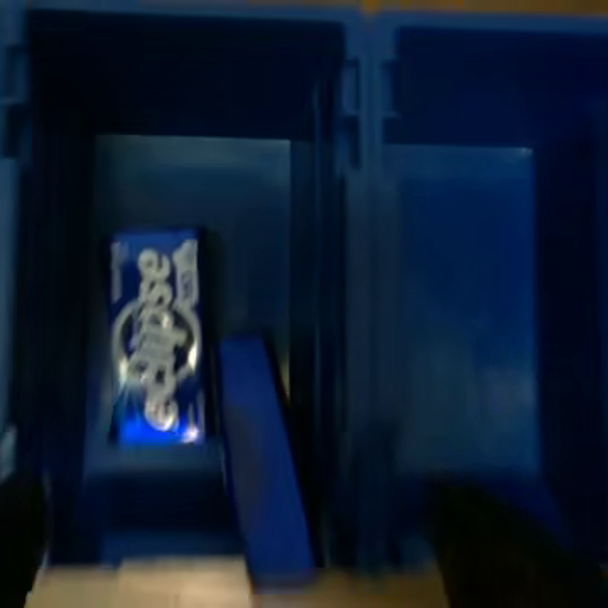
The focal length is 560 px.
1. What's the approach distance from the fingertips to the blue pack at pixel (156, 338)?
94 millimeters or so.
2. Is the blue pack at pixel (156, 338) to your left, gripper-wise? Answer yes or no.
Yes.
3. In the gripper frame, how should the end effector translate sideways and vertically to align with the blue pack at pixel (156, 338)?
It's 34 millimeters to the left and 28 millimeters down.
